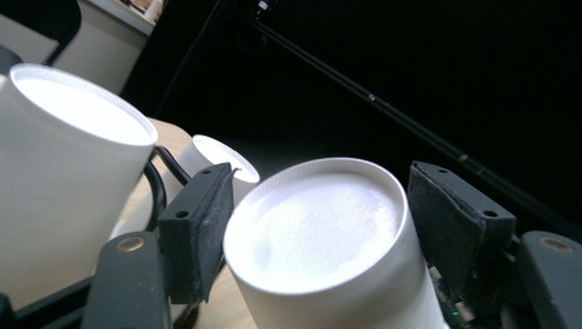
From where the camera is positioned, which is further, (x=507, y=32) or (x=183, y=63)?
(x=183, y=63)

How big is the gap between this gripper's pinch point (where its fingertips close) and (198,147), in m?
0.105

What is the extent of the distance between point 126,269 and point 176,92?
162.5 cm

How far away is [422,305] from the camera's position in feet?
0.276

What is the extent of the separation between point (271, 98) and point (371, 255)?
1.337 meters

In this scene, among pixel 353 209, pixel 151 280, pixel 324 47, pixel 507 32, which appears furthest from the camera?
pixel 324 47

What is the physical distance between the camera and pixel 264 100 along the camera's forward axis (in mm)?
1378

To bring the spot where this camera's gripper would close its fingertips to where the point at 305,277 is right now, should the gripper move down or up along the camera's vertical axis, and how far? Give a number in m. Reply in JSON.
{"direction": "down", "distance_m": 0.020}

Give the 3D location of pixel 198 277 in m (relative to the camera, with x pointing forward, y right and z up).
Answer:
(0.070, -0.022, -0.027)

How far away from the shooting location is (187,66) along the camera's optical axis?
1.489 m

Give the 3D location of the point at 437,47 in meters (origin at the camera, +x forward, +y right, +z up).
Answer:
(1.077, 0.530, 0.428)

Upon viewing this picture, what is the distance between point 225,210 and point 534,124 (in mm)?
1204

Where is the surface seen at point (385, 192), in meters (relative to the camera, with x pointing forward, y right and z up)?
(0.091, 0.029, -0.009)

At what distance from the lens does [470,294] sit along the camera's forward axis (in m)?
0.071

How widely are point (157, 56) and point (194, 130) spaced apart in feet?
1.258

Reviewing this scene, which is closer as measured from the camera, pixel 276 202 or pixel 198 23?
pixel 276 202

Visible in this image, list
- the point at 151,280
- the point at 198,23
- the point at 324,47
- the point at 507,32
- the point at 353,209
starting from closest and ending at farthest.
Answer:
1. the point at 151,280
2. the point at 353,209
3. the point at 507,32
4. the point at 324,47
5. the point at 198,23

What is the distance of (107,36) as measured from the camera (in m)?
1.449

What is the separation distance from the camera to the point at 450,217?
77 millimetres

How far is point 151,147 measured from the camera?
132 mm

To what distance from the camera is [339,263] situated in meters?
0.075

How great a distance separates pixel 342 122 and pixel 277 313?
118.3 cm

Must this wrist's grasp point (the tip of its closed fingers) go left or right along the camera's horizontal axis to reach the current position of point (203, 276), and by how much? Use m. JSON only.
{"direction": "left", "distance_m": 0.031}

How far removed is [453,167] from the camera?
104.7 centimetres

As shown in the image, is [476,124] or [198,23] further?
[198,23]

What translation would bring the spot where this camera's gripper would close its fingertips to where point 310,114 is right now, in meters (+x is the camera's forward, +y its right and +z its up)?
(1.164, 0.074, 0.223)
